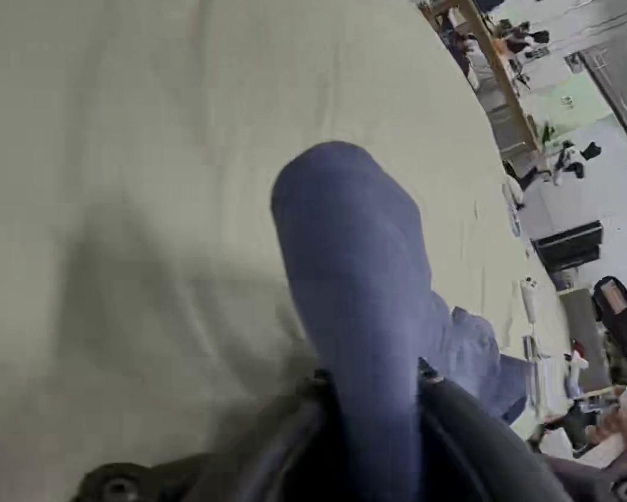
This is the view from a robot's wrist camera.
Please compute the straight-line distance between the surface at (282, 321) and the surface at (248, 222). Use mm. Roughly 64 millimetres
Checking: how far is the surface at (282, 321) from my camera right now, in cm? Roughly 20.9 centimetres
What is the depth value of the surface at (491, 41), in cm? Roughly 136.6 centimetres
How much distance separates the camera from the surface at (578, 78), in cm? Roughly 389.5 centimetres
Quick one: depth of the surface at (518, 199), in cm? Roughly 373.4 centimetres
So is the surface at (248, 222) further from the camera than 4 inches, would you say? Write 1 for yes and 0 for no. 1
